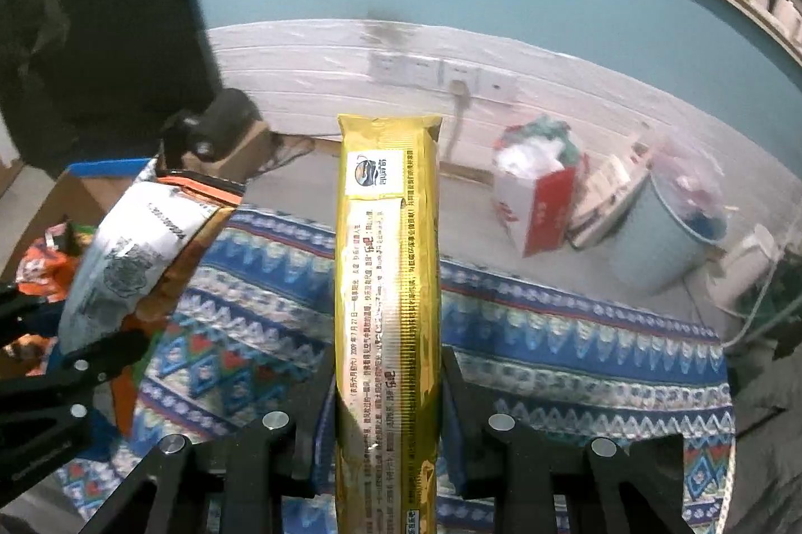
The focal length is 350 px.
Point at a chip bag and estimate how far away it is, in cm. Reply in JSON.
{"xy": [134, 255], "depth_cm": 12.2}
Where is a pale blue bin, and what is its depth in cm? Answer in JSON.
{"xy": [663, 238], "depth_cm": 55.2}
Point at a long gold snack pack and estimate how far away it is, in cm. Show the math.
Location: (387, 356)
Edges: (336, 375), (439, 375)
Size in the image = 439 - 336 = 103 px
True size ~ 2.9 cm
Depth = focal length * true size / size in the image = 350 * 2.9 / 103 = 9.9 cm
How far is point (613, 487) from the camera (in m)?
0.049
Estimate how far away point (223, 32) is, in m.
0.703
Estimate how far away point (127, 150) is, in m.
0.650
